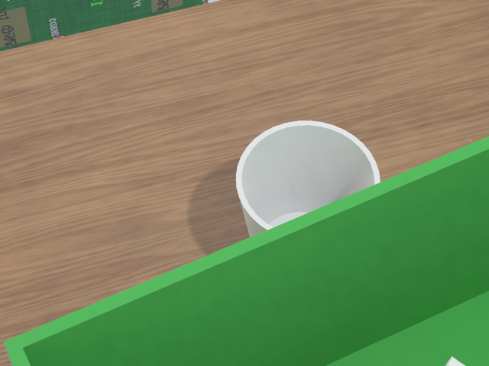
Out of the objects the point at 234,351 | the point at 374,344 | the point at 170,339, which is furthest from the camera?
the point at 374,344

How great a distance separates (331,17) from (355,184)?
171 mm

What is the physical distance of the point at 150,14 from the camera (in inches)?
70.92

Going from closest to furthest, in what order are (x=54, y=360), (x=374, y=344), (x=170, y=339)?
1. (x=54, y=360)
2. (x=170, y=339)
3. (x=374, y=344)

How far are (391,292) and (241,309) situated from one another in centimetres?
10.5

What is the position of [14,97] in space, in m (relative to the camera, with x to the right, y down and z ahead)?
(-0.144, -0.054, 0.824)

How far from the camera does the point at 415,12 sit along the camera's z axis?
34.13 inches

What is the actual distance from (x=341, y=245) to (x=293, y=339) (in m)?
0.083

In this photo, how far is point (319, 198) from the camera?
2.510 feet

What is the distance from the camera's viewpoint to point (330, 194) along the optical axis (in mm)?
757

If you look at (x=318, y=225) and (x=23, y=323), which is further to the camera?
(x=23, y=323)

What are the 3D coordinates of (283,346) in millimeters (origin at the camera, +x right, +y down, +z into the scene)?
(20, 84, 675)

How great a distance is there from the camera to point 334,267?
0.627m

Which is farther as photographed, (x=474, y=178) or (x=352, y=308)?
(x=352, y=308)

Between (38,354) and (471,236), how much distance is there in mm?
241

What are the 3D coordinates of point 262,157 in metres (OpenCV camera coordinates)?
(0.010, -0.014, 0.727)

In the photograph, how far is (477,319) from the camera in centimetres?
74.2

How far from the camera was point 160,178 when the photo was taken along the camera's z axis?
2.603 ft

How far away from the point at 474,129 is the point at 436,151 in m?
0.030

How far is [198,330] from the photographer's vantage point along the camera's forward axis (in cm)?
61.2

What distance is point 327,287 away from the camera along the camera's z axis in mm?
642

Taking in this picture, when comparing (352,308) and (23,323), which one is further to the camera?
(23,323)

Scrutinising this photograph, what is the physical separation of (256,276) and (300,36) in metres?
0.295
